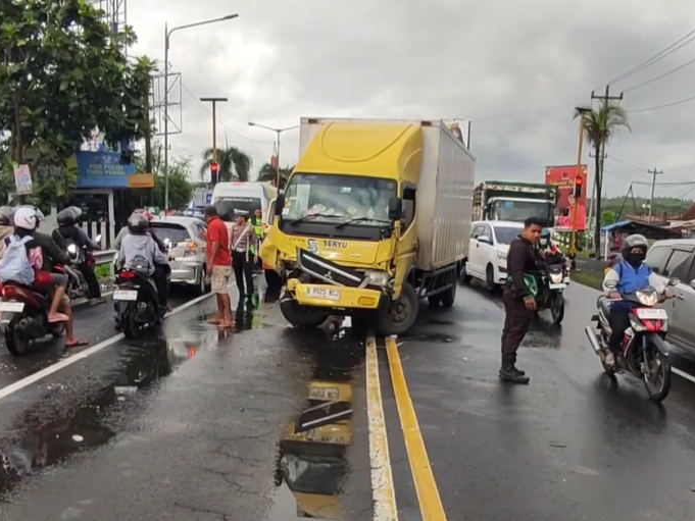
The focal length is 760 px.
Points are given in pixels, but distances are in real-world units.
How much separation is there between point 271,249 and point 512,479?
21.6 feet

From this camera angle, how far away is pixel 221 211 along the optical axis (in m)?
11.7

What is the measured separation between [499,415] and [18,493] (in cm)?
386

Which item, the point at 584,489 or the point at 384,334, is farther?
the point at 384,334

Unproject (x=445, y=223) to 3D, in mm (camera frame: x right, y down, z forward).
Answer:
(1701, -636, 13147)

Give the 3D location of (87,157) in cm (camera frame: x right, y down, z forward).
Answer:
(-1027, -407, 3027)

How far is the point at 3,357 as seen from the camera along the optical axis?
27.5 ft

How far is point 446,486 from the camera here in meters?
4.78

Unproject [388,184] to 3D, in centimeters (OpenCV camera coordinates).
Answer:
(58, -109, 1083)

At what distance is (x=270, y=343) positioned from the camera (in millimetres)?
9788

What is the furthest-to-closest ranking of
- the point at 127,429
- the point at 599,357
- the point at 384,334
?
the point at 384,334 > the point at 599,357 > the point at 127,429

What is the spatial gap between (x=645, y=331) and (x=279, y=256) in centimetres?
504

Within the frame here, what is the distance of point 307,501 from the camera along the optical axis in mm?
4459

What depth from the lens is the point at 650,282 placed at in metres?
8.28

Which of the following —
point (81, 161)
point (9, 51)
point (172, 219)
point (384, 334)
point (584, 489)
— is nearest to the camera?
point (584, 489)

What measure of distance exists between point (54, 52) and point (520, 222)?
14.1 metres

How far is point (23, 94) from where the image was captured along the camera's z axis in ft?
68.3

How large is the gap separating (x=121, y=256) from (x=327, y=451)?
5754mm

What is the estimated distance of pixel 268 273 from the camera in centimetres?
1613

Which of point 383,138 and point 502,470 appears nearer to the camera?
point 502,470

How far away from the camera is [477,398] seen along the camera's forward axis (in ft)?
23.6

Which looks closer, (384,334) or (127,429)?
(127,429)

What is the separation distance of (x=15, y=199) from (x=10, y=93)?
10.5 feet
